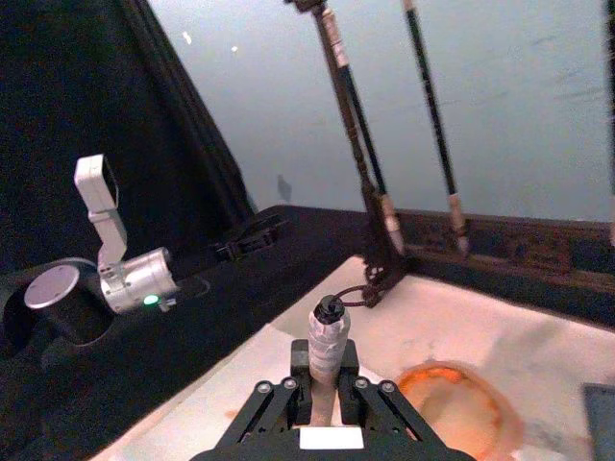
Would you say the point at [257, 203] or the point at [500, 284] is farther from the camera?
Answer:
The point at [257, 203].
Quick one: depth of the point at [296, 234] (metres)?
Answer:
0.753 metres.
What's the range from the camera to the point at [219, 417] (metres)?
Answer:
0.391 metres.
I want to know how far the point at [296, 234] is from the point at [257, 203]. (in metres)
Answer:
0.373 metres.
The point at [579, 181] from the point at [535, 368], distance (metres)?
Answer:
0.233 metres.
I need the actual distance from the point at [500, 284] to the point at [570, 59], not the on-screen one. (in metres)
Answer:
0.236 metres.
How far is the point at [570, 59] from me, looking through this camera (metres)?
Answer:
0.367 metres.
